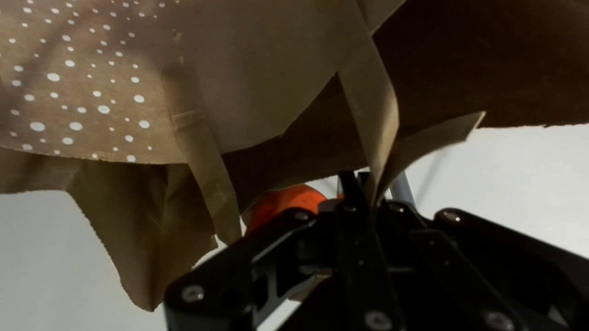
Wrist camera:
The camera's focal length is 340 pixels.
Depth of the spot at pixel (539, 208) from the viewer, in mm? ~607 mm
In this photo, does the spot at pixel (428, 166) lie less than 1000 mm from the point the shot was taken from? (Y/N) Y
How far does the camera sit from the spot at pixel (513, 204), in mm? ~614 mm
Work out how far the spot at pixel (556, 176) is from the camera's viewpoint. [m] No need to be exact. ~0.64 m
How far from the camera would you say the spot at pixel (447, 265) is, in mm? ~90 mm
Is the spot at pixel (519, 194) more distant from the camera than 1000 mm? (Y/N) N
